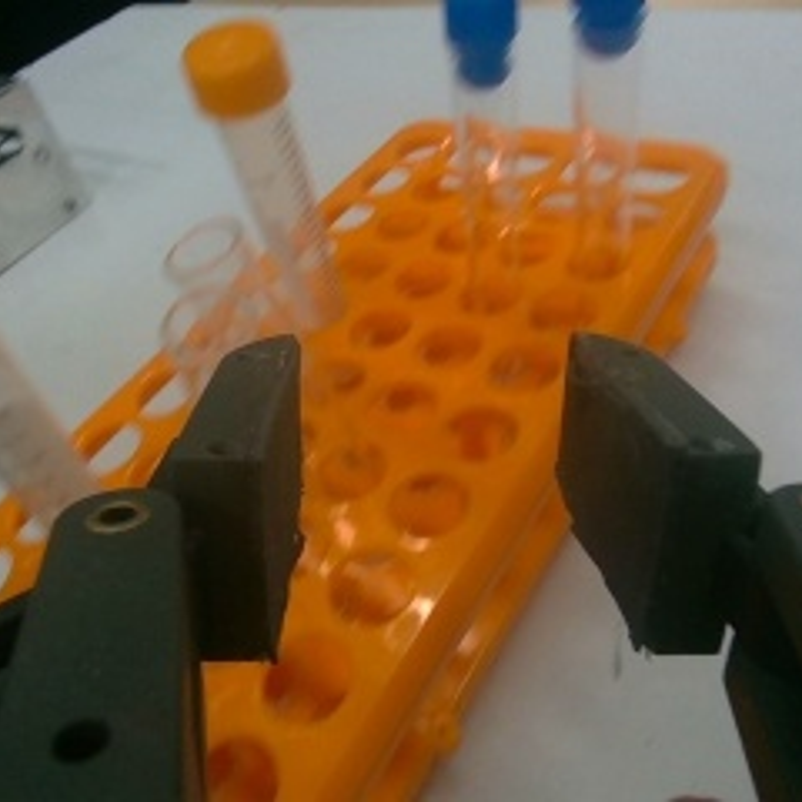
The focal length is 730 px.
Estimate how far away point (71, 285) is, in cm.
35.8
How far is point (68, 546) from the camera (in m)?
0.068
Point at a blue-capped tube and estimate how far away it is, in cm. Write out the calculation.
Pixel: (599, 61)
Opposite edges: (579, 138), (636, 138)
Size in the image = 636 - 579 = 57 px
Actual size ≈ 1.3 cm
Distance from the camera = focal length * actual size / size in the image = 730 * 1.3 / 57 = 16.6 cm
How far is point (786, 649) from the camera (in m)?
0.067
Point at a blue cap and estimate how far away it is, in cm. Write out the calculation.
Pixel: (472, 41)
Opposite edges: (449, 43), (512, 43)
Size in the image = 512 - 449 = 63 px
Actual size ≈ 1.3 cm
Distance from the camera = focal length * actual size / size in the image = 730 * 1.3 / 63 = 15.1 cm
